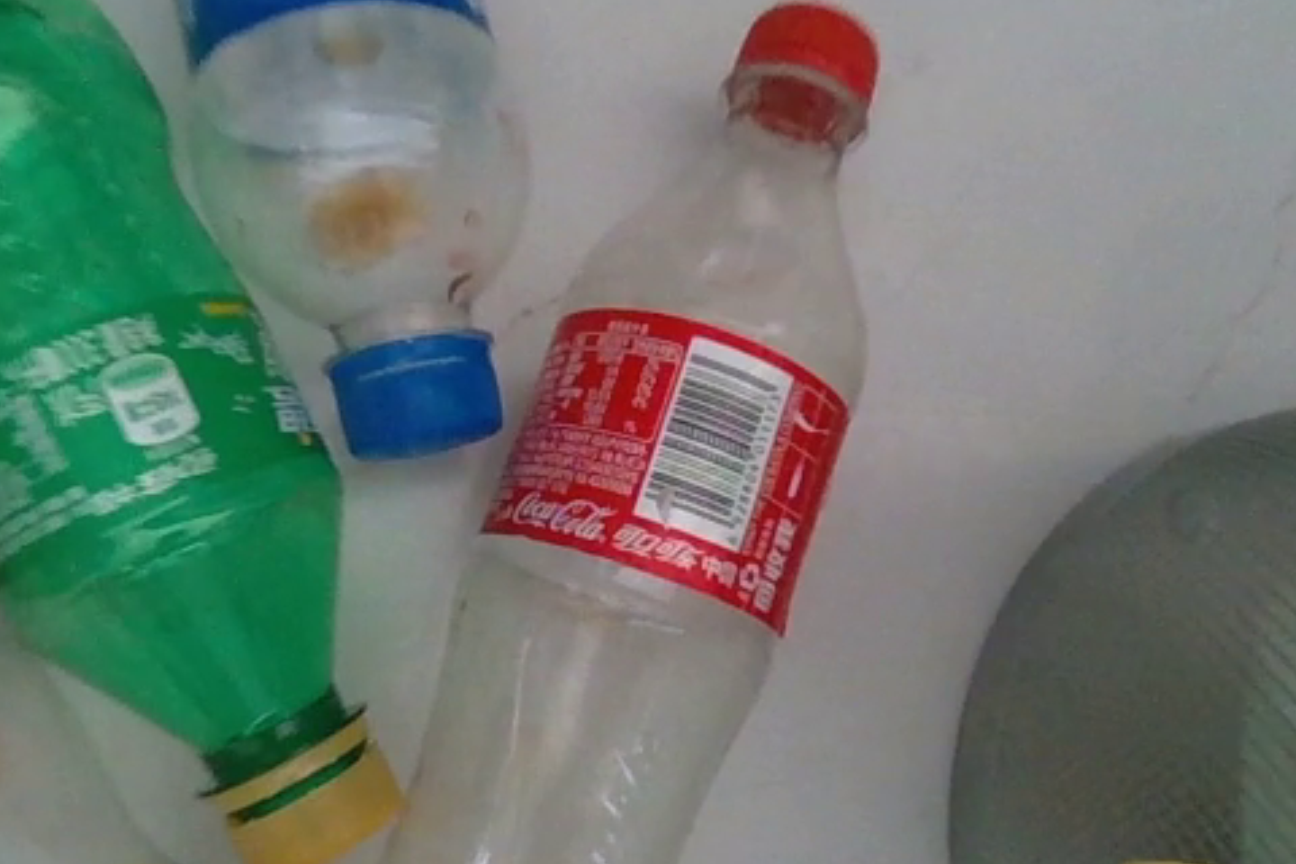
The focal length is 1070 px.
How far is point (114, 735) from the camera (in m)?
0.21
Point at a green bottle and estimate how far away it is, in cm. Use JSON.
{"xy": [112, 422], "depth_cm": 16.1}
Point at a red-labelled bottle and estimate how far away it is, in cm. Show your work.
Location: (649, 614)
Opposite edges: (473, 560), (771, 659)
Span in the image = √((771 − 473)² + (659 − 560)²) = 314 px
Real span ≈ 5.8 cm
Distance from the camera = focal length × real span / span in the image = 1070 × 5.8 / 314 = 19.8 cm
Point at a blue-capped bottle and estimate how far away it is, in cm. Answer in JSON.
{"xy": [338, 125], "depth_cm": 18.7}
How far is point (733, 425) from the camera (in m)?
0.18
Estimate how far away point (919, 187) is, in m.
0.27
